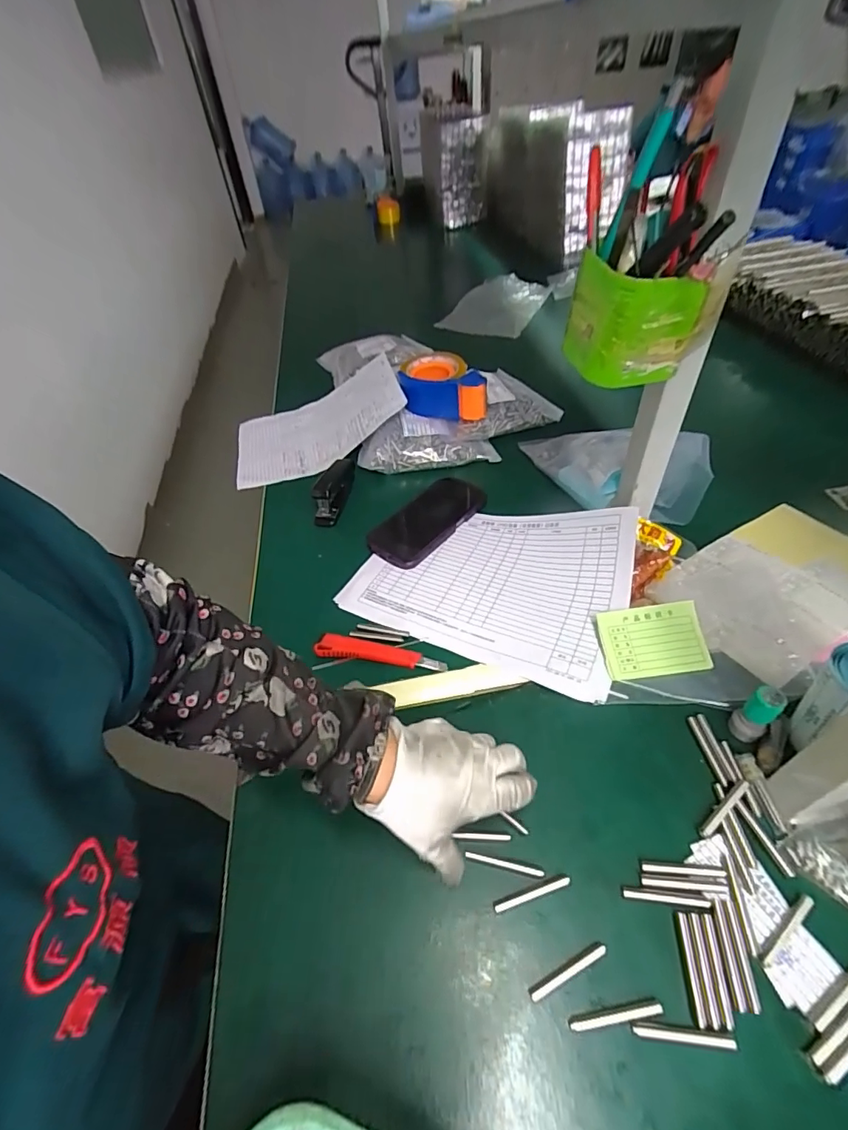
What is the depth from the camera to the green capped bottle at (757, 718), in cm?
40.3
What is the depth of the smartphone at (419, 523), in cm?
64.8
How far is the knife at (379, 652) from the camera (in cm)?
51.2
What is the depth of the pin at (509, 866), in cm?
37.0
